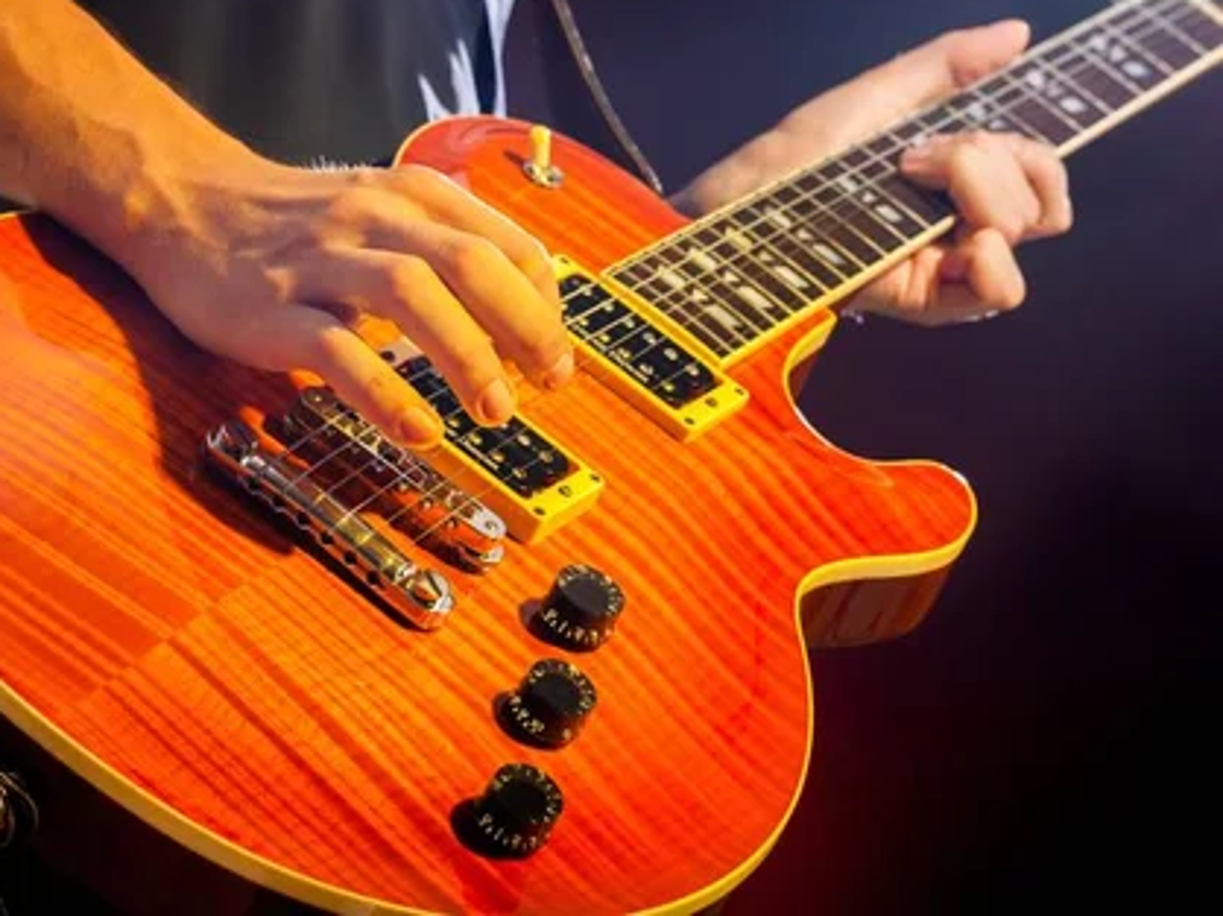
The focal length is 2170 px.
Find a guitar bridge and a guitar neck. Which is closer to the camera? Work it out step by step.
Guitar bridge: at (332, 525), depth ≈ 71.7 cm
Guitar neck: at (896, 215), depth ≈ 98.8 cm
Compare the depths: 71.7 < 98.8
Closer: guitar bridge
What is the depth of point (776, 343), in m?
0.886
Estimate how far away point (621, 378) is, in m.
0.824
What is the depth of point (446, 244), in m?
0.732
